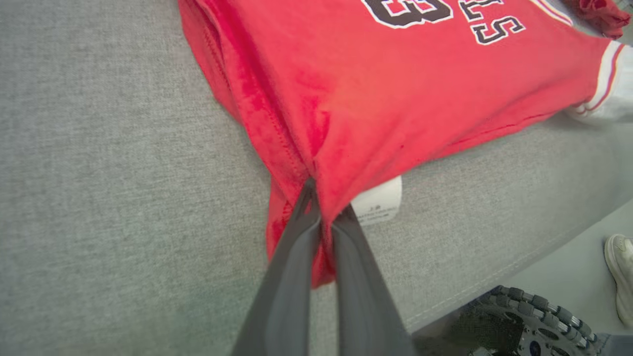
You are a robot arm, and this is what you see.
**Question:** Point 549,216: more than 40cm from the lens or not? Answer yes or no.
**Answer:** No

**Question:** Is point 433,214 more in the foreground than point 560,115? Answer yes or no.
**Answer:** Yes

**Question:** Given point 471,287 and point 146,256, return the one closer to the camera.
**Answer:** Point 146,256

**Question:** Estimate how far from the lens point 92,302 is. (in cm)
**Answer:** Around 8.9cm

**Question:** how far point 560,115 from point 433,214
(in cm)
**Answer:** Around 18.4cm

